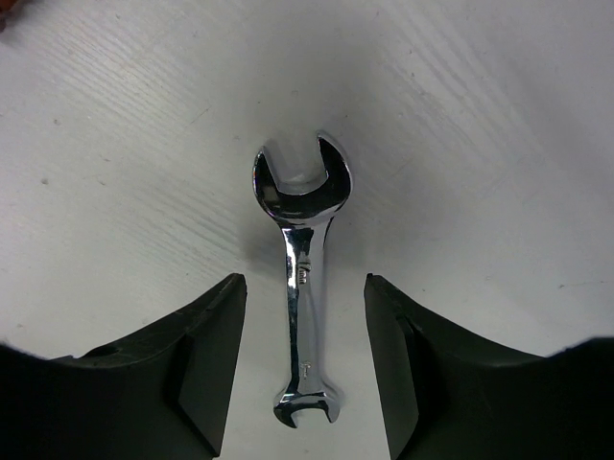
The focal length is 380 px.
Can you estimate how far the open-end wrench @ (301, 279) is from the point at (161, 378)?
96 mm

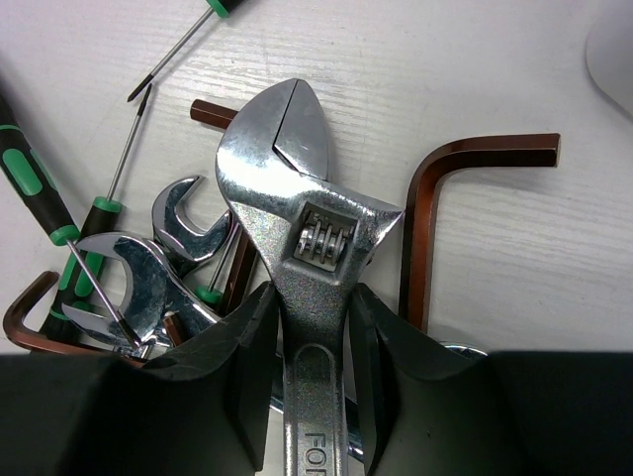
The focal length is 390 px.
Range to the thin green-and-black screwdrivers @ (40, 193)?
146 mm

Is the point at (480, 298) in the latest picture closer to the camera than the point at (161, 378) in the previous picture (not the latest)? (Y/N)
N

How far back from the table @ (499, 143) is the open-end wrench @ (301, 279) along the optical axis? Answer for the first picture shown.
34 mm

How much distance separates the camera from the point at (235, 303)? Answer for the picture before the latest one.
131 mm

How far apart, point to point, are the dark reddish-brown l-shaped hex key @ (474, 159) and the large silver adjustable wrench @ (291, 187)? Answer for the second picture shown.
63 mm

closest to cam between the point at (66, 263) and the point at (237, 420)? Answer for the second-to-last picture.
the point at (66, 263)

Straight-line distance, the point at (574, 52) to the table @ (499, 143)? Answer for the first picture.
31 mm

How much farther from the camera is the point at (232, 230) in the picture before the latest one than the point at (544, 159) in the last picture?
21 mm

